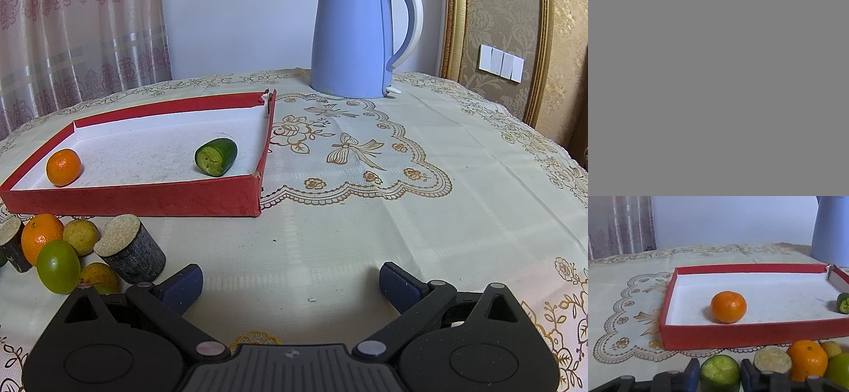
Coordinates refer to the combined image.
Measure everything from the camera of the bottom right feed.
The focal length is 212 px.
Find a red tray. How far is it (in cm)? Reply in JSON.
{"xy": [772, 332], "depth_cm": 22.7}
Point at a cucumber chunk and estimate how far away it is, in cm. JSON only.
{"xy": [720, 380], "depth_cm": 14.0}
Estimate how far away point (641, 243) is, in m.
1.267
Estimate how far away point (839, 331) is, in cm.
24.0
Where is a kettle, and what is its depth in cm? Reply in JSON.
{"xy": [838, 228], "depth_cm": 49.5}
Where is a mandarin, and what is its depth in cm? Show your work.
Location: (729, 306)
Edge pixels: (710, 307), (746, 307)
Size in pixels = 746 - 710 = 36 px
Real size ≈ 4.6 cm
Depth = focal length * real size / size in pixels = 212 * 4.6 / 36 = 27.1 cm
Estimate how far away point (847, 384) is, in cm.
16.4
